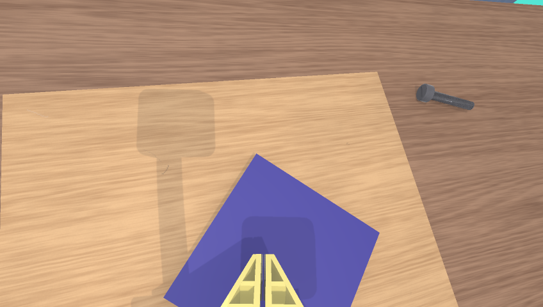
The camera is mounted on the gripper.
The lateral move that lines the hand up with the point at (341, 264) is 0.05 m right.
The lateral move that lines the hand up with the bolt is 0.14 m right.
The lateral move that lines the hand up with the point at (45, 57) is 0.15 m left.
The lateral move that lines the hand up with the point at (515, 66) is 0.26 m right.
Aiming the end effector at the bolt requires, in the camera image, a move up.
The gripper-frame vertical offset from the gripper line to the point at (45, 57) comes out to 0.10 m up.
The gap between the jaw tips and the tile is about 0.03 m.
